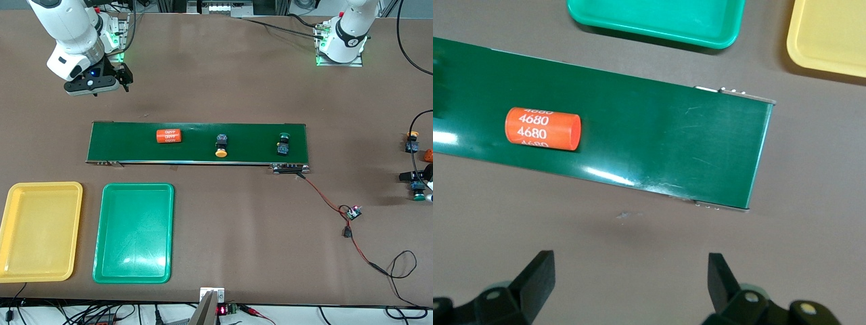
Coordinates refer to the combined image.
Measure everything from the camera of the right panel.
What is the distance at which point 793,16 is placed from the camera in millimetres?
373

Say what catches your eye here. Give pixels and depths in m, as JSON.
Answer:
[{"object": "belt", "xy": [636, 129], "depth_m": 0.353}]

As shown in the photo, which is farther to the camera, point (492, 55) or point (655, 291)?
point (655, 291)

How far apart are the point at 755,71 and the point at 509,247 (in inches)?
20.02

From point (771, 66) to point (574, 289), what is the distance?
19.83 inches

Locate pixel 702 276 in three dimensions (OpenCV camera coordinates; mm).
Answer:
(91, 202, 464)

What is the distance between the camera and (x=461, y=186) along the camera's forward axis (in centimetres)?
43.7

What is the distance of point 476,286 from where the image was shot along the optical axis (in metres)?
0.466

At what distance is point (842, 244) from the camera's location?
45.5 cm

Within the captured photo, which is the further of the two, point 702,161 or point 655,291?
point 655,291

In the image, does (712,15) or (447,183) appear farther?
(447,183)

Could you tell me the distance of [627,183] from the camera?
362mm

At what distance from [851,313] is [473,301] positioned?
0.614 m

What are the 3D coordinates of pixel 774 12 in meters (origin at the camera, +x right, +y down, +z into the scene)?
(0.188, -0.231, 0.397)

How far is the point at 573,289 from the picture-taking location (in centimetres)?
46.7

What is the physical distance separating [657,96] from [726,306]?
0.285m

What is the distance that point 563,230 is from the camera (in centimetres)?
45.0

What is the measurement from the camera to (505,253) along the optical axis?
456 millimetres
